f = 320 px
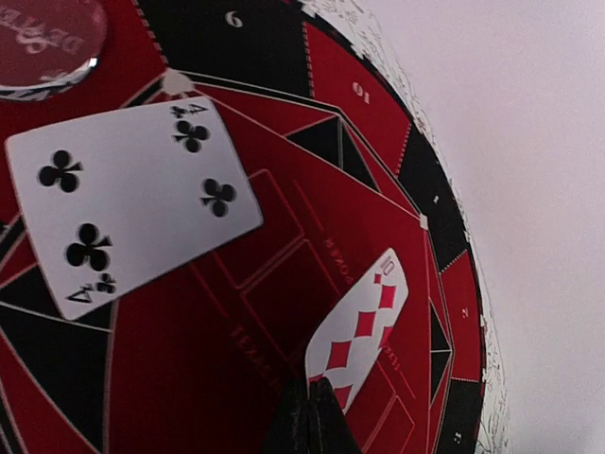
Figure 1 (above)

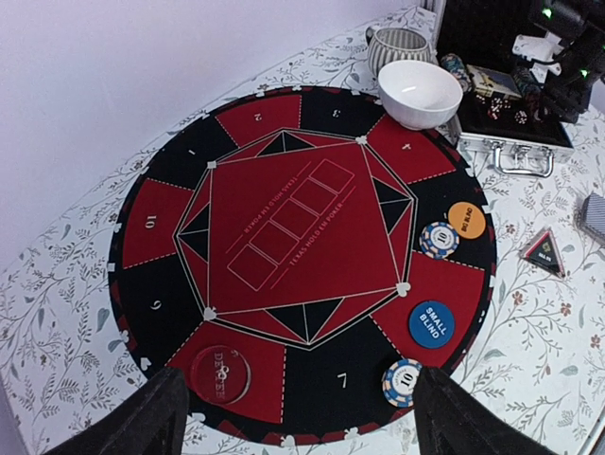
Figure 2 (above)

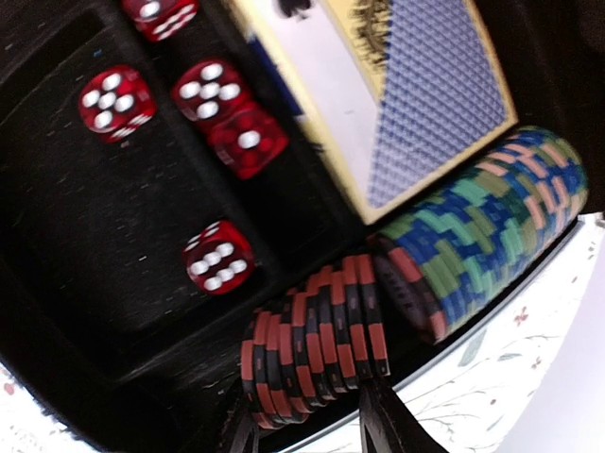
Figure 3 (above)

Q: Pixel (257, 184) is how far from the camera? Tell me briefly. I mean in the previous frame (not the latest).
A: 15.7 inches, roughly.
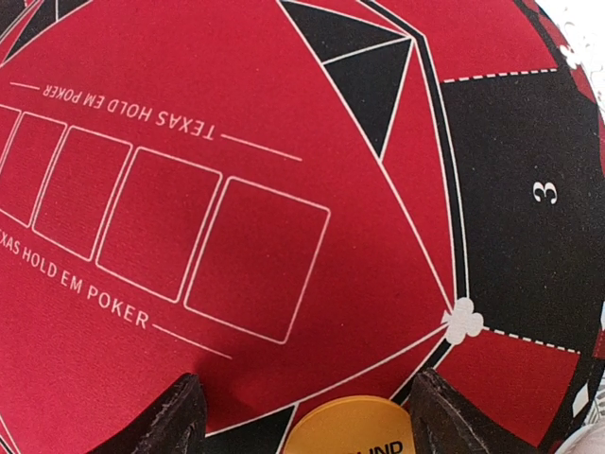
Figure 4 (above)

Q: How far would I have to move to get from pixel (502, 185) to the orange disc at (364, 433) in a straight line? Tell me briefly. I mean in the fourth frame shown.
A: Just about 4.0 inches.
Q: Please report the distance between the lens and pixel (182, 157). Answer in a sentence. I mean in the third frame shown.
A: I'd say 3.3 inches.
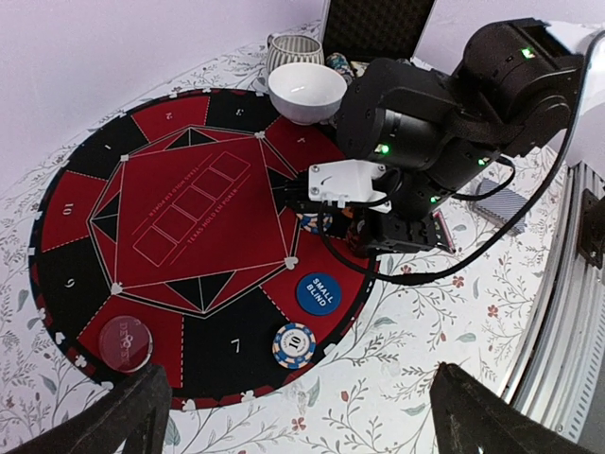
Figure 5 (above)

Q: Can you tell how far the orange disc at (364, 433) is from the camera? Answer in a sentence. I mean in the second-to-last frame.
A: I'd estimate 3.5 inches.
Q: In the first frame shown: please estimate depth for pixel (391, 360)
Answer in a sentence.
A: It's 6.8 inches away.
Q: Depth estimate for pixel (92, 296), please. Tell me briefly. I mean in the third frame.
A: About 3.5 inches.
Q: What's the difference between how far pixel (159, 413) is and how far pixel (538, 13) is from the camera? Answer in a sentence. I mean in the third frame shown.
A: It's 1.2 inches deeper.
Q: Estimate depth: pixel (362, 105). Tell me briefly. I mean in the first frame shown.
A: Looks like 8.8 inches.
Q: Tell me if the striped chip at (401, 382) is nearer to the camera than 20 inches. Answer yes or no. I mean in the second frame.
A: yes
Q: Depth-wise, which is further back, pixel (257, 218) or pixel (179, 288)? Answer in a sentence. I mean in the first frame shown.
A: Pixel (257, 218) lies farther out.
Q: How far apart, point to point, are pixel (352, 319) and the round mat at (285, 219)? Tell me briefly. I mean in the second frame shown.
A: roughly 5.4 inches
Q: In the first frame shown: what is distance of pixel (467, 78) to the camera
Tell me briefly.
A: Depth: 11.4 inches.
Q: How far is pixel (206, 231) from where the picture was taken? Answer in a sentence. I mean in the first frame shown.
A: It's 4.5 inches away.
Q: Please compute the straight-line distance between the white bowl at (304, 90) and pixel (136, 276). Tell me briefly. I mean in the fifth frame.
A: Around 14.4 inches, point to point.
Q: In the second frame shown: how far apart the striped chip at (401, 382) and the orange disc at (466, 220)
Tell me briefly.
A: Around 7.9 inches, point to point.
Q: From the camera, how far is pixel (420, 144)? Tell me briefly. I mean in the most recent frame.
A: About 7.6 inches from the camera.
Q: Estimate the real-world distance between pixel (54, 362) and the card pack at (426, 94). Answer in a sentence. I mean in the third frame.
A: It's about 5.3 inches.
